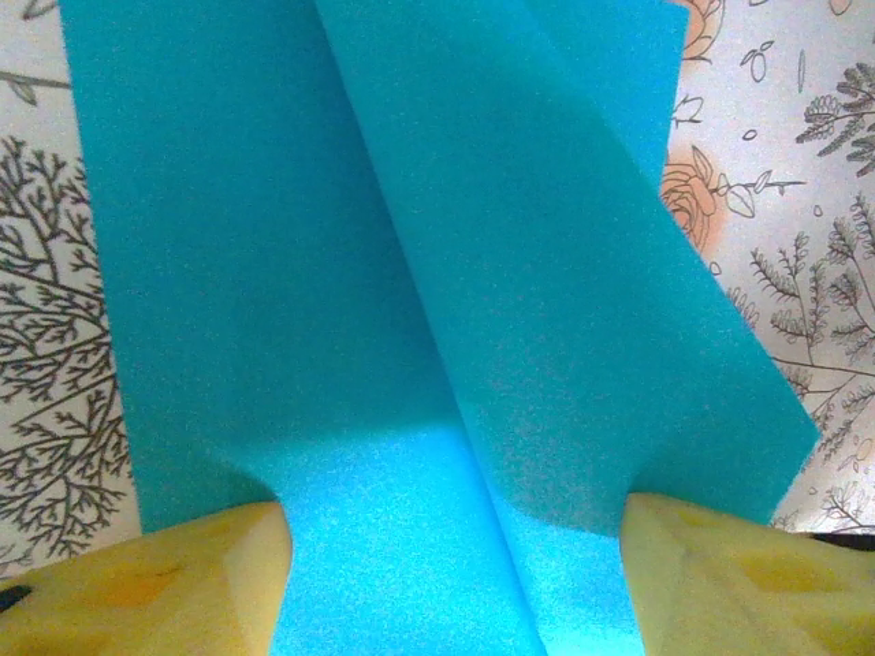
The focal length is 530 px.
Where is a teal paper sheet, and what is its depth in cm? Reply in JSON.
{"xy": [414, 308], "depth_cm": 9.0}
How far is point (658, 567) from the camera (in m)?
0.078
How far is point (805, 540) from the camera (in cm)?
7.1
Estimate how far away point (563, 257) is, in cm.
9.1
